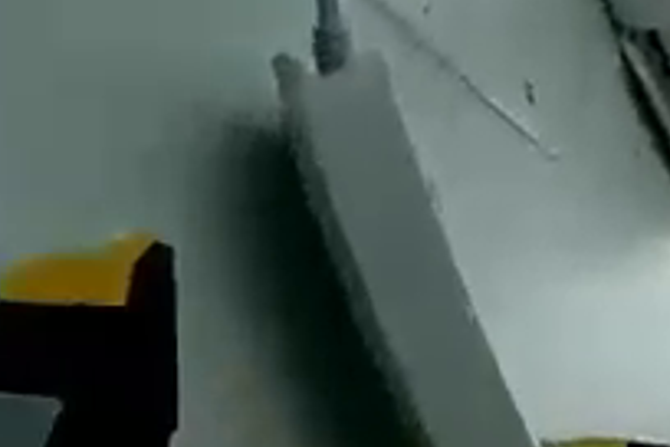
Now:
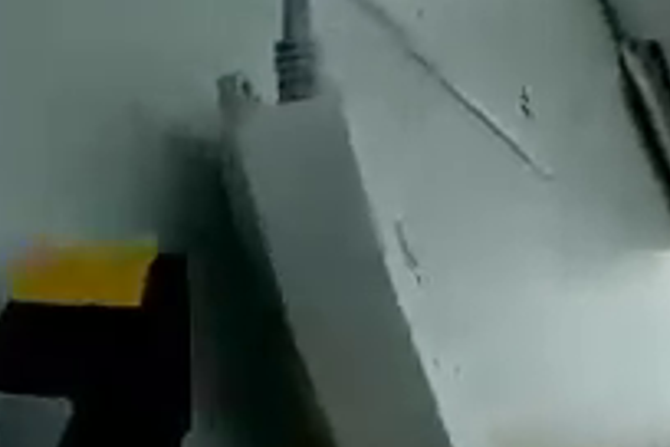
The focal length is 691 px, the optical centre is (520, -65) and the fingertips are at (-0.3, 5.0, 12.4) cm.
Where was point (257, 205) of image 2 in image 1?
[326, 176]
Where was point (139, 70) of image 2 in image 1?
[178, 70]
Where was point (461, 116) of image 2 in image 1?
[469, 102]
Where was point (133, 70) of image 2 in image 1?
[170, 71]
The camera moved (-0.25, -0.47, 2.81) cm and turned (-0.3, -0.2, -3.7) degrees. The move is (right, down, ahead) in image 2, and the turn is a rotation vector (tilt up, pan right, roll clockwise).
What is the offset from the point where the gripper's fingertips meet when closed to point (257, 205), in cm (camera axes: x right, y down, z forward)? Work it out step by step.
Same point in image 1: (326, 176)
Lens distortion: too large to triangulate
Depth by eye: about 13.3 cm
Right of the camera: about -5.7 cm
Down from the camera: about 5.8 cm
Offset = (right, down, depth) - fingertips = (-5.7, 5.8, 13.3) - (-0.3, 5.0, 12.4) = (-5.4, 0.8, 0.9) cm
Between the fingers? no
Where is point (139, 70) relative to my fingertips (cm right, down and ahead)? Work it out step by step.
Same point in image 1: (178, 70)
Lens distortion: too large to triangulate
Depth by eye: about 14.7 cm
Right of the camera: about -9.3 cm
Down from the camera: about 3.3 cm
Offset = (right, down, depth) - fingertips = (-9.3, 3.3, 14.7) - (-0.3, 5.0, 12.4) = (-9.0, -1.7, 2.3) cm
Between the fingers? no
